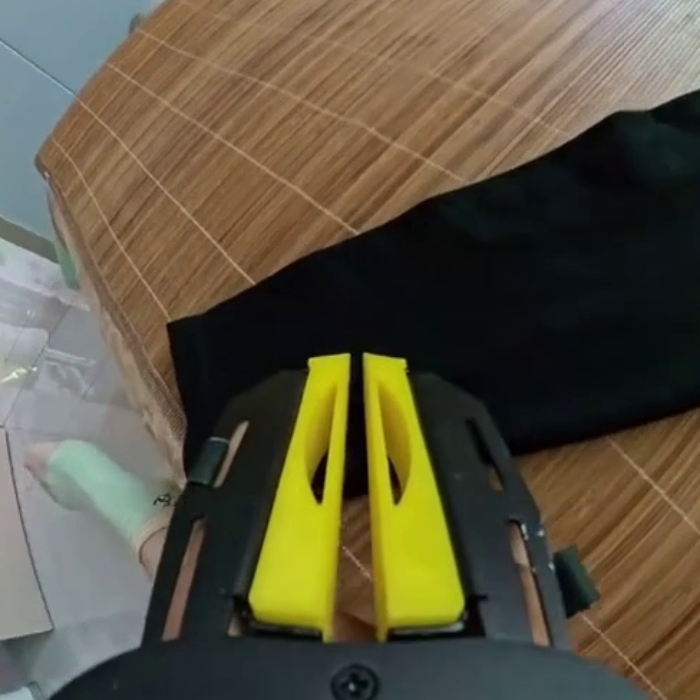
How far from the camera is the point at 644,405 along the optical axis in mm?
198

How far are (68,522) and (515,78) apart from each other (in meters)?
1.973

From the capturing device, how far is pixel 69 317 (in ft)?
5.738

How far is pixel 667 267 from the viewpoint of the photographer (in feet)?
0.669

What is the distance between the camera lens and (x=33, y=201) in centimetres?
119.9

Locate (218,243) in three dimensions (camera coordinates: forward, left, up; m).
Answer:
(0.358, 0.122, 0.099)

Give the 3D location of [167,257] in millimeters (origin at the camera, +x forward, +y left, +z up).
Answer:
(382, 185, 94)

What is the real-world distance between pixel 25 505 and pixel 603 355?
231.0cm

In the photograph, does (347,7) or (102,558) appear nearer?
(347,7)

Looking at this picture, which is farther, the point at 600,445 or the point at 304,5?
the point at 304,5

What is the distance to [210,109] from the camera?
0.423 m

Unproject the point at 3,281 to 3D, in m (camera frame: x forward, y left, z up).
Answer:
(2.325, 2.544, 0.524)

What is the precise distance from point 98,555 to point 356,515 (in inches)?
62.76

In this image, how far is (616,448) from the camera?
0.677 feet

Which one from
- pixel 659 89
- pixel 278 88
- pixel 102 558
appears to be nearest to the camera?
pixel 659 89

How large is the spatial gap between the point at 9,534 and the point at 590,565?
2214mm

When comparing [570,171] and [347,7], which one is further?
[347,7]

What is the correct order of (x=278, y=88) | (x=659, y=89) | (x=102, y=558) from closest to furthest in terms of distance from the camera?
(x=659, y=89) → (x=278, y=88) → (x=102, y=558)

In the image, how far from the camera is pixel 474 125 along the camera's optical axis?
0.956 feet

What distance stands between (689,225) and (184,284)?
40.9cm

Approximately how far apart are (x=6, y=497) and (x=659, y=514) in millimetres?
2349

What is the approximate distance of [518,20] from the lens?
29.9 centimetres

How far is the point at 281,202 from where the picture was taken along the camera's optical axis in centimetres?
34.2
